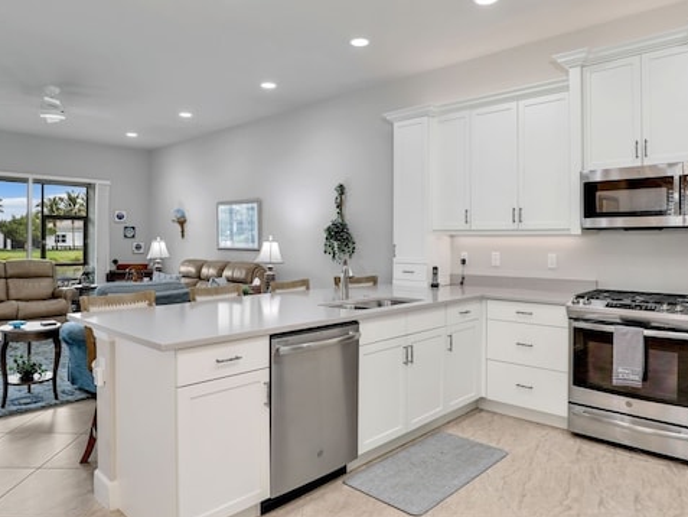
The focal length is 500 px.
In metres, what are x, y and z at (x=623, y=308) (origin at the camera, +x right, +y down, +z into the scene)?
(1.78, 0.31, 3.20)

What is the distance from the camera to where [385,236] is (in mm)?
5307

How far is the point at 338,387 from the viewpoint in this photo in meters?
2.77

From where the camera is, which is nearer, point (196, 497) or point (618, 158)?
point (196, 497)

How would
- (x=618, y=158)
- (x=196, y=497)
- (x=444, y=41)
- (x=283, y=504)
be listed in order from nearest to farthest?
(x=196, y=497) < (x=283, y=504) < (x=618, y=158) < (x=444, y=41)

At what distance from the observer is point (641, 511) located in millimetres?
2568

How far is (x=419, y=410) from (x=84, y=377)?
2697mm

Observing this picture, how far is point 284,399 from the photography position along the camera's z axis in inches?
98.8

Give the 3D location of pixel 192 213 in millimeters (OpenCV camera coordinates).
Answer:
(-2557, -774, 8342)

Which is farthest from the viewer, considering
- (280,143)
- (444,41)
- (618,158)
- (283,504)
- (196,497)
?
(280,143)

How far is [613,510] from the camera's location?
258 cm

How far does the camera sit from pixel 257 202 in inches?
274

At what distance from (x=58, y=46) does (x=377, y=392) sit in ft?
13.0

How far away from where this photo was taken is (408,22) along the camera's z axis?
12.3 feet

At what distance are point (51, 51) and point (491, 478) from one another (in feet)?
15.9

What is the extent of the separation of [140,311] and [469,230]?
2701 mm

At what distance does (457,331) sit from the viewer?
368cm

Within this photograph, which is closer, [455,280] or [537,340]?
[537,340]

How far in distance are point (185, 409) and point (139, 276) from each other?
7.02 m

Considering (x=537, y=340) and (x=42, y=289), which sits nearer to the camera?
(x=537, y=340)

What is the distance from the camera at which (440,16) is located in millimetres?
3663

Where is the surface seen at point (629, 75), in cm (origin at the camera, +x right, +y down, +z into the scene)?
(195, -125, 334)

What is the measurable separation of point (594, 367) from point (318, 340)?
6.42 ft
